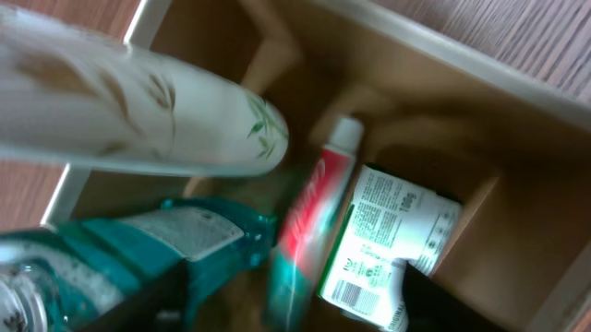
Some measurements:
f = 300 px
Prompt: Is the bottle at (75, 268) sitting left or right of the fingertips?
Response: left

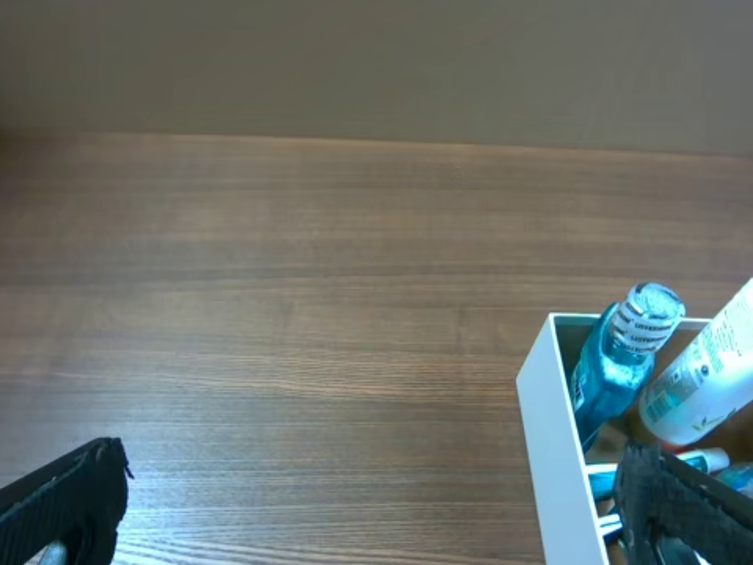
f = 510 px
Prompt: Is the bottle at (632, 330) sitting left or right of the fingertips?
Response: right

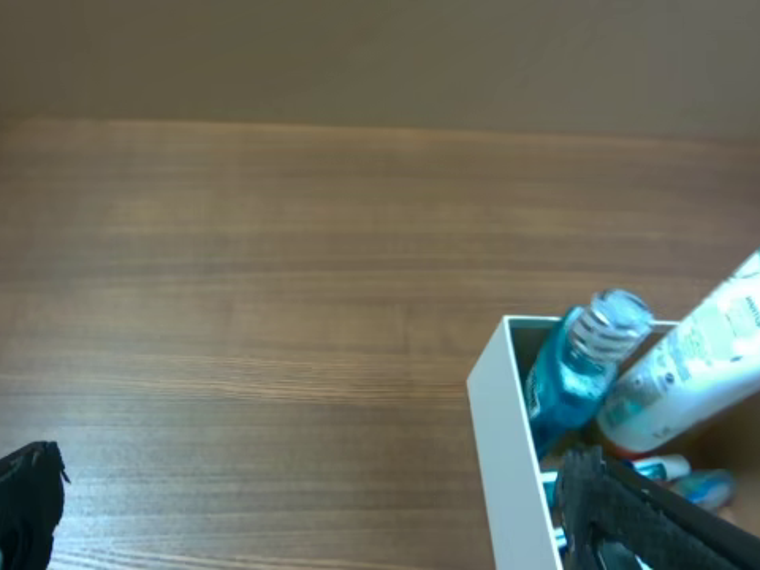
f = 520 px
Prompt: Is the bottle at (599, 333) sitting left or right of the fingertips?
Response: right

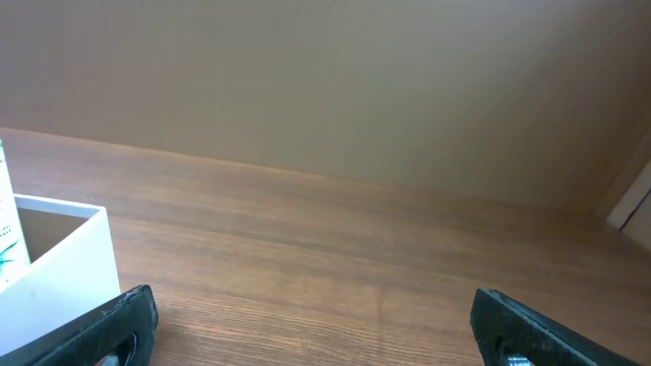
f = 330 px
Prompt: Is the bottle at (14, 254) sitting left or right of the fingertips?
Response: left

